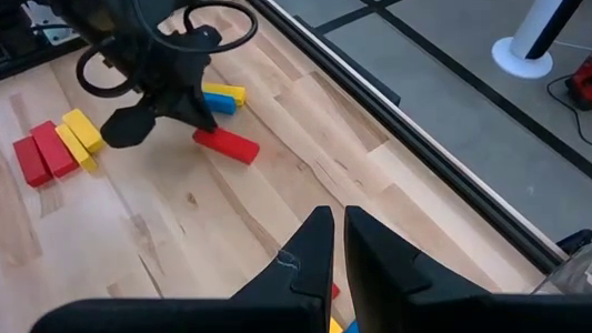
Pixel 453,264 is further than pixel 116,12 by how much in cm?
About 9.6 cm.
Find which of pixel 128,137 and pixel 358,43 lies farther from the camera.
Pixel 358,43.
How long would a straight line from pixel 358,43 to pixel 453,264 be in cm?
About 166.5 cm.
how far apart pixel 274,74 and pixel 116,12
Use cm.
About 29.1 cm.
Compared with pixel 274,74, is pixel 104,321 farther from the camera? Reply YES or NO.
NO.
What's the depth of pixel 549,17 in this frame in cm?
About 156.2 cm.
If you stretched a string from pixel 104,321 straight to pixel 549,17, how long would it be in cm?
About 204.2 cm.
